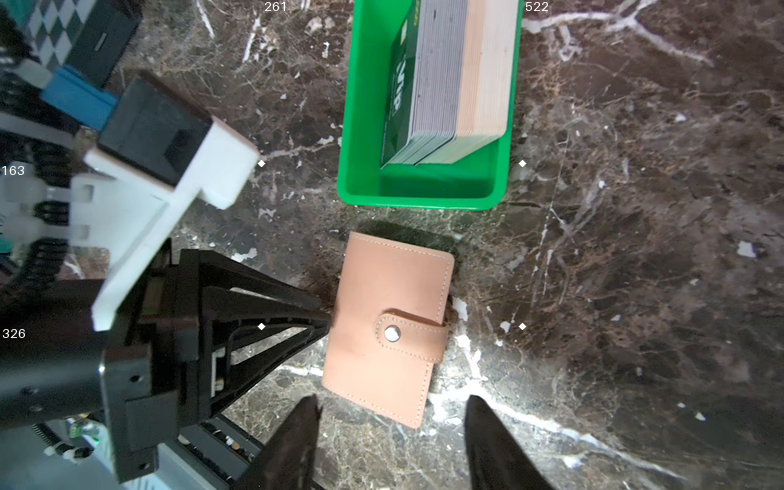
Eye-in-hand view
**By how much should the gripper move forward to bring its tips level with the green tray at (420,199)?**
approx. 8.6 cm

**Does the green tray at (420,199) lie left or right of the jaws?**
right

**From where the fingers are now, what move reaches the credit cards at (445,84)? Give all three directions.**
right by 3.2 cm, up by 9.7 cm, forward by 10.2 cm

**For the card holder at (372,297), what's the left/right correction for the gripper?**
left by 0.9 cm

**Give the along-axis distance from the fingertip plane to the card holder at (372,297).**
approx. 9.2 cm

